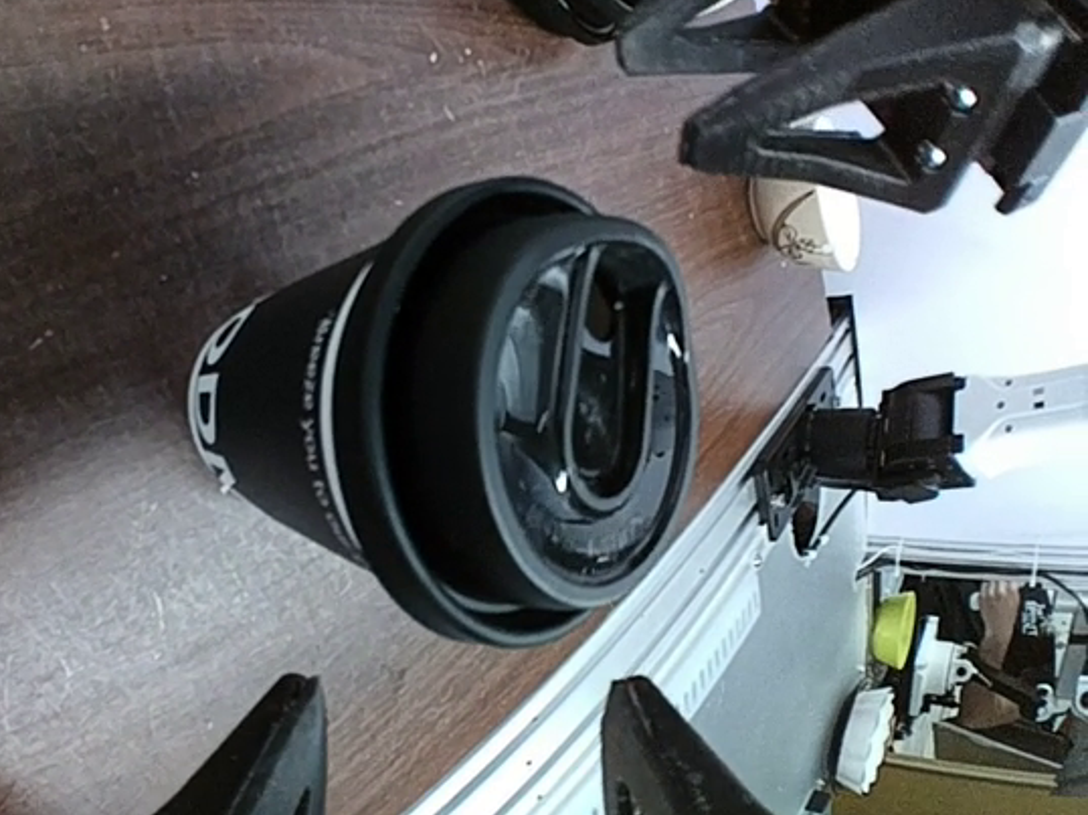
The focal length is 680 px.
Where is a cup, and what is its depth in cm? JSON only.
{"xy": [462, 407], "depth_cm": 9.4}
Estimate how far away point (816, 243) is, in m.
0.427
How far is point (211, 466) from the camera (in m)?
0.183
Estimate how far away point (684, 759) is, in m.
0.067
